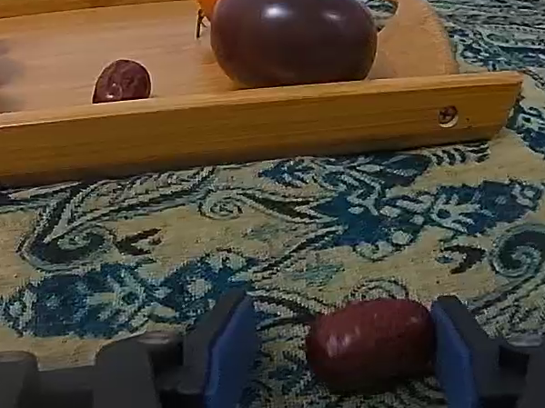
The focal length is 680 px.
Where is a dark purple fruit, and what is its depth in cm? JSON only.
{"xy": [277, 32], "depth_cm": 24.7}
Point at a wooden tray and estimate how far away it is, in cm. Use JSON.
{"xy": [398, 110], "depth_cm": 25.1}
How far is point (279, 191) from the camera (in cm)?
23.2
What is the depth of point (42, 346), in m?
0.161
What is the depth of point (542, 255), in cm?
20.2
